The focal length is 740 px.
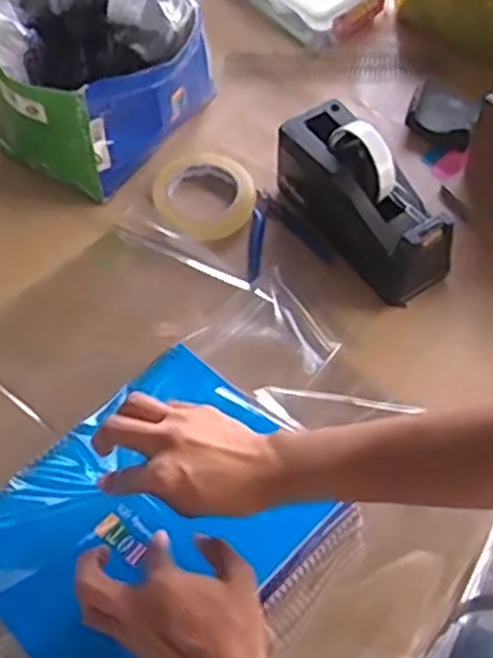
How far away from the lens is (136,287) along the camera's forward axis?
814 mm

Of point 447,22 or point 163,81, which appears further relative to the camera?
point 447,22

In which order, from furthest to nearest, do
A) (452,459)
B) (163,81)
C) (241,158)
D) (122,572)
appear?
(241,158)
(163,81)
(122,572)
(452,459)

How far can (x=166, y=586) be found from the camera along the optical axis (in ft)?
1.554

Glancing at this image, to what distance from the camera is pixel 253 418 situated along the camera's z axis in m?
0.624

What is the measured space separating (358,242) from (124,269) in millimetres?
254

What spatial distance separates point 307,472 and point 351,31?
71.1cm

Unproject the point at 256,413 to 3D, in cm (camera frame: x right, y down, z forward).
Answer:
(0.9, 7.3, 62.5)

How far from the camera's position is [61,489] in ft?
1.922

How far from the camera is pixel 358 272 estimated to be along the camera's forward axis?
0.781m

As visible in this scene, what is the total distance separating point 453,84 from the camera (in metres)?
1.037

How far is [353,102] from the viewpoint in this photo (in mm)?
940

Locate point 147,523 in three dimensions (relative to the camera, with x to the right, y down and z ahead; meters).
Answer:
(-0.076, 0.152, 0.577)

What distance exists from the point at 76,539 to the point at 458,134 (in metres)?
0.629

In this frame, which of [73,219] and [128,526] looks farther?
[73,219]

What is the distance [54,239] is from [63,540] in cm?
38.0

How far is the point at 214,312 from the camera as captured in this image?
2.579 feet

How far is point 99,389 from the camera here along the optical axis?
785 mm

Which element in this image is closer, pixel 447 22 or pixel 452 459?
pixel 452 459

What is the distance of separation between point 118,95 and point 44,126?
0.092 meters

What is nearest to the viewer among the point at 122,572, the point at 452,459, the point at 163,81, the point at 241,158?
the point at 452,459

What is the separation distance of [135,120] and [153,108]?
0.083 ft

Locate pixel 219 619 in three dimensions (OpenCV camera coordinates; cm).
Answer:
(-1.7, 18.3, 46.2)
